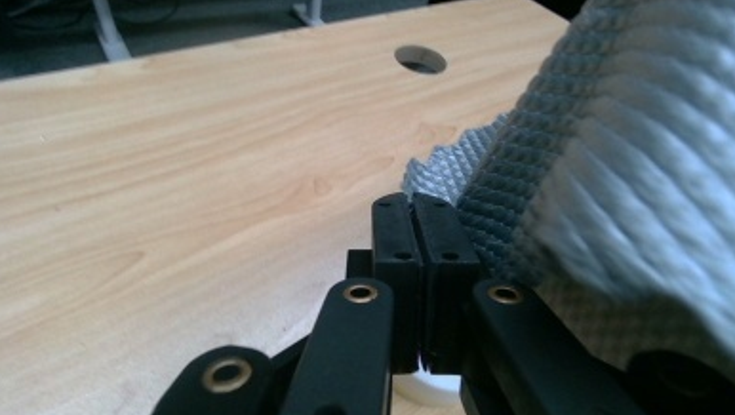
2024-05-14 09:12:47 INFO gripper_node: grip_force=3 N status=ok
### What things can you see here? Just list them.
Black gripper, textured grey-blue material, wood-grain table, round hole, something white

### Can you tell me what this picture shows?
A black gripper with its fingers together reaches over a light wood-grain table beside a bunched-up, textured grey-blue material that looks like cloth.

### camera to the cloth @ (619,138) distance pls
6.4 cm

### how far apart the cloth @ (619,138) and the surface at (216,288)
18.6 cm

### Is the surface at (259,292) nearer the camera than the surface at (339,84), or is it the reverse?
the surface at (259,292)

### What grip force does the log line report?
The log line reports a grip force of 3 N.

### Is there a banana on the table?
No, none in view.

